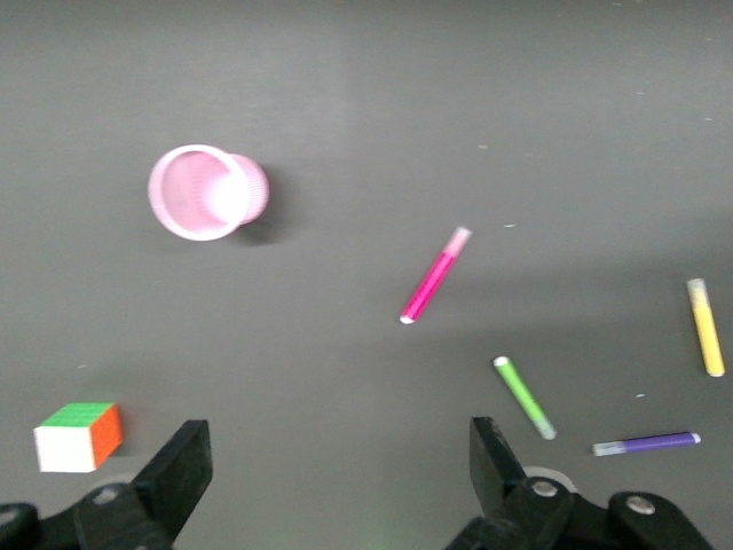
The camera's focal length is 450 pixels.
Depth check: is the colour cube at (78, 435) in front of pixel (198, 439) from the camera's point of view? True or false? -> false
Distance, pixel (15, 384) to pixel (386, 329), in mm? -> 488 millimetres
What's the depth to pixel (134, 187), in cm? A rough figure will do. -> 52 centimetres
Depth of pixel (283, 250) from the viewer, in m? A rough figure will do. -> 0.53 metres
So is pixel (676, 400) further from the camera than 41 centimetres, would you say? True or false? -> true
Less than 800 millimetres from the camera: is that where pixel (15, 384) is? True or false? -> true
